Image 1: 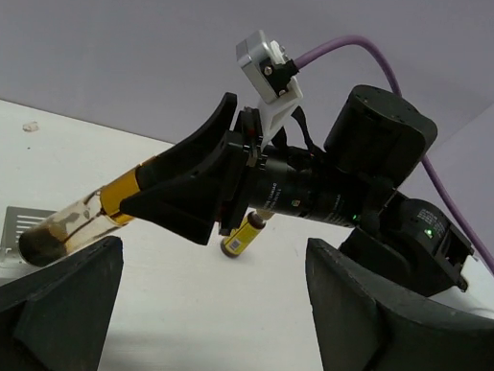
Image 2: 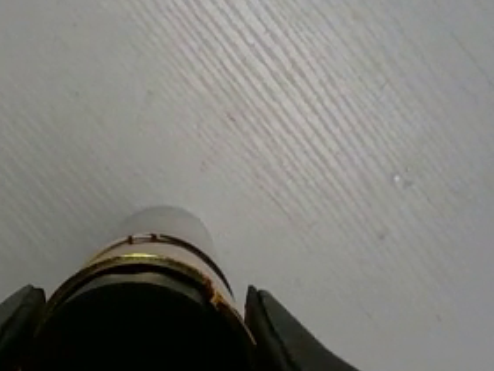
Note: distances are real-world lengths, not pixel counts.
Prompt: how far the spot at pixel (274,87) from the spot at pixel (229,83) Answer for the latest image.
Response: 1.8 centimetres

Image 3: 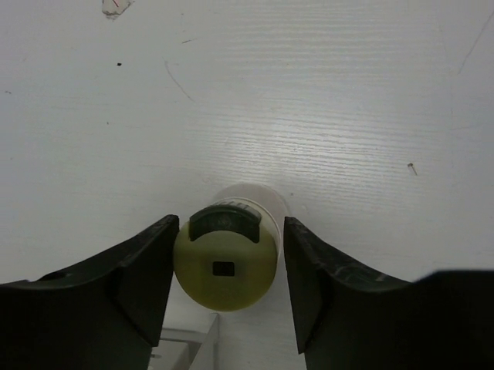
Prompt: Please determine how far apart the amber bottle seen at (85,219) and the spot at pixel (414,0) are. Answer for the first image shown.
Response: 63.0 centimetres

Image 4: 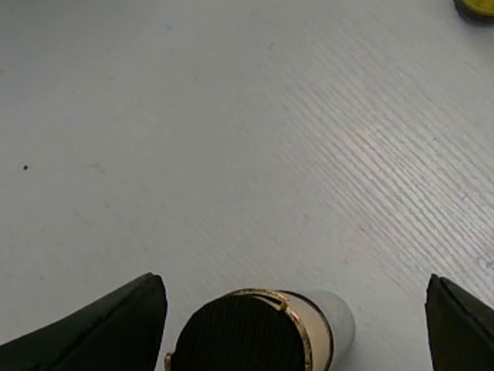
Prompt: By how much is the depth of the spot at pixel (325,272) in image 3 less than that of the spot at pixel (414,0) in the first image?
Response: 57.3 centimetres

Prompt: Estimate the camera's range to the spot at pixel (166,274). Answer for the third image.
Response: 12.7 centimetres

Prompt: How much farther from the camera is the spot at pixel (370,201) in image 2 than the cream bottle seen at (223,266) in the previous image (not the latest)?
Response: 15.5 centimetres

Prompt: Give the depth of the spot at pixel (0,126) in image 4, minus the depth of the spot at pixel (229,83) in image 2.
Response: 12.3 centimetres

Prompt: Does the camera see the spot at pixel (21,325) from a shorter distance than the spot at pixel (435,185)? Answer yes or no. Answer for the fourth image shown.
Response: no

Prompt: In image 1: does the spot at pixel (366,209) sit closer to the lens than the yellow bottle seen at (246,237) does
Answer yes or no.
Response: yes

